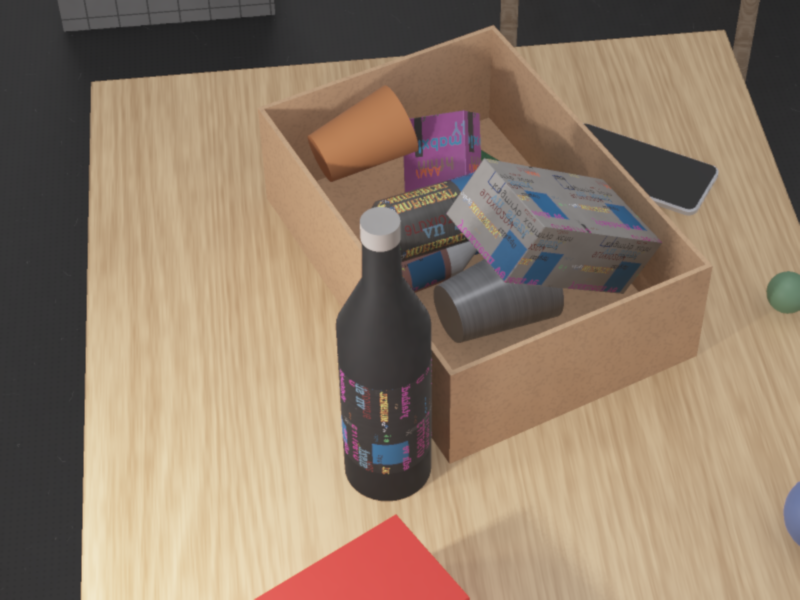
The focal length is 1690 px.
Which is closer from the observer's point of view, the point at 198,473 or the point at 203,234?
the point at 198,473

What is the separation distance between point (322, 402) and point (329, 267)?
140 millimetres

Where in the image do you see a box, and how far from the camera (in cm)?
[552, 228], 140.9 cm

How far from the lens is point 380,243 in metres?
1.252

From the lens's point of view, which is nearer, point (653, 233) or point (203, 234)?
point (653, 233)

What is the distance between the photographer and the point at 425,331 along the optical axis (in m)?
1.327

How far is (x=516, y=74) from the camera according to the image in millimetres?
1680

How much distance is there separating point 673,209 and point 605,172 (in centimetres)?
13.2

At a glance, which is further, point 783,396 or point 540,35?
point 540,35

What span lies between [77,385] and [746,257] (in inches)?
44.02

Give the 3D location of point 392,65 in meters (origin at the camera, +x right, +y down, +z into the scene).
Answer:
(-0.007, -0.230, 1.661)

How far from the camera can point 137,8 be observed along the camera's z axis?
2.930 meters

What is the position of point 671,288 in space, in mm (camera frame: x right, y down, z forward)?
(234, -10, 1462)

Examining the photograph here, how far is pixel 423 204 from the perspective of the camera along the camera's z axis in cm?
152.7

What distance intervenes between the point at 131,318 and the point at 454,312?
0.312 meters

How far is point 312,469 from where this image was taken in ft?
4.843

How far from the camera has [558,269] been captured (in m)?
1.460

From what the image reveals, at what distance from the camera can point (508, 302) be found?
1522 millimetres
